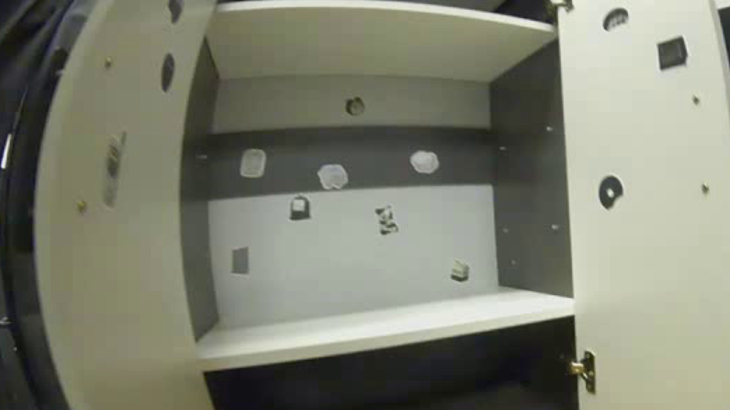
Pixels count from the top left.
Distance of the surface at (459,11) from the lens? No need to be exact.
55 cm
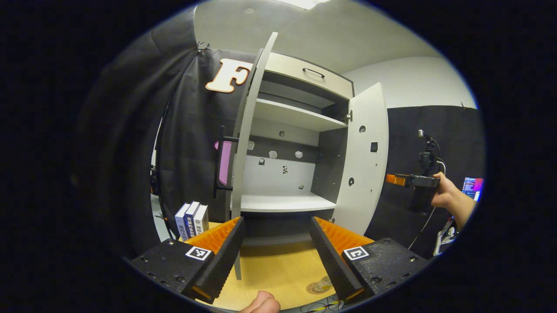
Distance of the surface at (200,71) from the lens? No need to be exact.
61 cm
